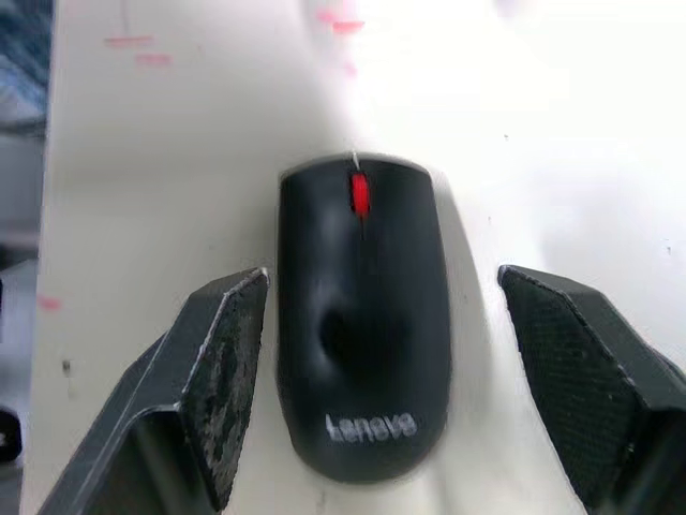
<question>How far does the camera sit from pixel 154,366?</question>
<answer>6 cm</answer>
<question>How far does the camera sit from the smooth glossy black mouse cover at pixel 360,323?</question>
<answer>13 cm</answer>
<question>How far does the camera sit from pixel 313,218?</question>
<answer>14 cm</answer>
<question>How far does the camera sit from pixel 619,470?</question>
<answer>6 cm</answer>
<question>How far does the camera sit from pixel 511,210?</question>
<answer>18 cm</answer>
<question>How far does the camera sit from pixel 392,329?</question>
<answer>13 cm</answer>
